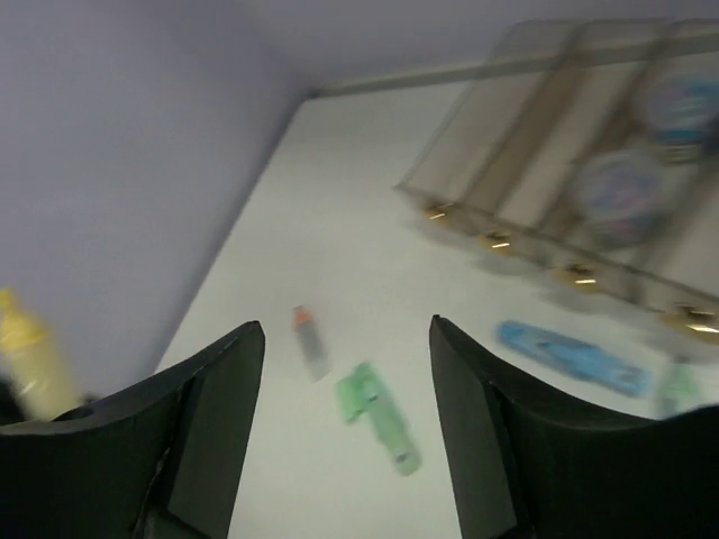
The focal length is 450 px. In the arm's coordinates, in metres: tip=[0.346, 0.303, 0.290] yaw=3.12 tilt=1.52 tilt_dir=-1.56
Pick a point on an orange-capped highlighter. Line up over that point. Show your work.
Orange-capped highlighter: at (303, 322)
Going straight down, the gripper lands at: (551, 472)
Offset right in the picture ≈ -0.241 m
Offset up in the picture ≈ 0.197 m
Picture right, in the arm's axes = (cos(yaw), sin(yaw)) = (cos(3.12), sin(3.12)) = (-1.000, 0.022)
Picture up, in the arm's axes = (-sin(yaw), cos(yaw)) = (-0.022, -1.000)
Move = offset right × picture right + offset up × picture up = -0.241 × (-1.000, 0.022) + 0.197 × (-0.022, -1.000) = (0.237, -0.202) m
New position = tip + move = (0.346, 0.303) + (0.237, -0.202) = (0.583, 0.101) m
Length of the move = √(0.237² + (-0.202)²) = 0.311 m
Lined up before the move (within 0.02 m)? 0.311 ≥ 0.02, so no
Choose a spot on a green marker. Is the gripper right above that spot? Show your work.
Green marker: at (363, 393)
Going straight down, the gripper lands at: (551, 472)
Offset right in the picture ≈ -0.156 m
Offset up in the picture ≈ 0.091 m
Picture right, in the arm's axes = (cos(yaw), sin(yaw)) = (cos(3.12), sin(3.12)) = (-1.000, 0.022)
Picture up, in the arm's axes = (-sin(yaw), cos(yaw)) = (-0.022, -1.000)
Move = offset right × picture right + offset up × picture up = -0.156 × (-1.000, 0.022) + 0.091 × (-0.022, -1.000) = (0.154, -0.094) m
New position = tip + move = (0.346, 0.303) + (0.154, -0.094) = (0.500, 0.209) m
Length of the move = √(0.154² + (-0.094)²) = 0.180 m
Lined up (within 0.02 m)? 0.180 ≥ 0.02, so no
